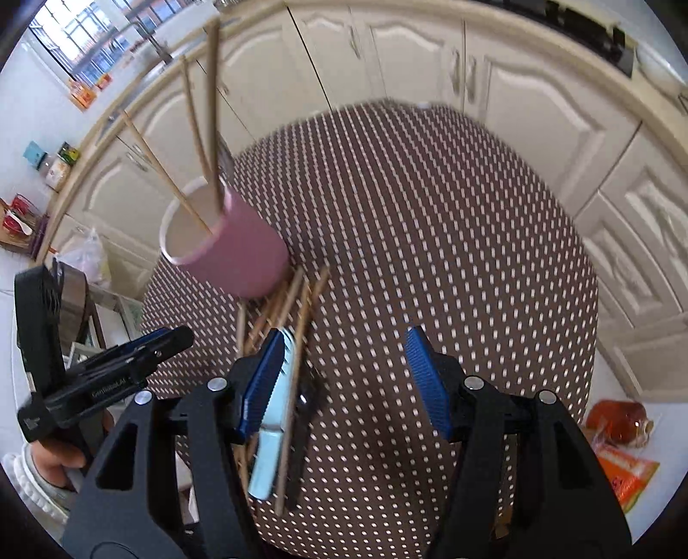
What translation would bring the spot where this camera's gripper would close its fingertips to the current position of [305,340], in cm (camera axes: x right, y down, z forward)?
(-4.0, 3.3, 12.1)

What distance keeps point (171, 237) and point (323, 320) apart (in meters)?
0.165

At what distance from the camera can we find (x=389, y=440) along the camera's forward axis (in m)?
0.199

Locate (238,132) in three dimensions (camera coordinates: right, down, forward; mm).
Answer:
(-521, -667, 1087)

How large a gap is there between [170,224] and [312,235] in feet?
0.509

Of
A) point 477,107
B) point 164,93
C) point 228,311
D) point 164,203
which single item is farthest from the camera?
point 164,203

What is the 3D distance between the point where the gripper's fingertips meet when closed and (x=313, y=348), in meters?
0.128

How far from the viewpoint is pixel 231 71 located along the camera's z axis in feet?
2.678

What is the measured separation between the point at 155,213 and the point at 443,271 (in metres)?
1.401

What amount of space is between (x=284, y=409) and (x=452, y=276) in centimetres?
20.6

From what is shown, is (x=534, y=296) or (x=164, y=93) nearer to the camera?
(x=534, y=296)

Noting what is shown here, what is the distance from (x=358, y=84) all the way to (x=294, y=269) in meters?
1.015

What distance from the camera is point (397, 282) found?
0.829ft

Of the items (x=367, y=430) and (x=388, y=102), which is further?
(x=388, y=102)

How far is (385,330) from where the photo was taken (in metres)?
0.239

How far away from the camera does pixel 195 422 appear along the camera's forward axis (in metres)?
0.063

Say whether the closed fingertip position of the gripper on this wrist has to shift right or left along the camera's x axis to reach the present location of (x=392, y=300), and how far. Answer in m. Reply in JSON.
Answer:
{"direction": "right", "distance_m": 0.044}

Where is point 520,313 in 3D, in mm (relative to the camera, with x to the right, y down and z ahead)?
(166, 42, 209)

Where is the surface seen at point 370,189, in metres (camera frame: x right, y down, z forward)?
(0.031, -0.095, 0.304)

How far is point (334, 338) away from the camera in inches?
9.72

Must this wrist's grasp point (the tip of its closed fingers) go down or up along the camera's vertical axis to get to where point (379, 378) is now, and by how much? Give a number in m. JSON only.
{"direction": "down", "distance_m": 0.062}

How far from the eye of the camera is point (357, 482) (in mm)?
189

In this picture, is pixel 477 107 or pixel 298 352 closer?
pixel 298 352

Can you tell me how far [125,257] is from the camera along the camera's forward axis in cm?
111.0

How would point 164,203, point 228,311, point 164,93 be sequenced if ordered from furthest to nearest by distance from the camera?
point 164,203
point 164,93
point 228,311

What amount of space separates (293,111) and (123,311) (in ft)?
4.293

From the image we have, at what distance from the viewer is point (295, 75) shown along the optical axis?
1.015 metres
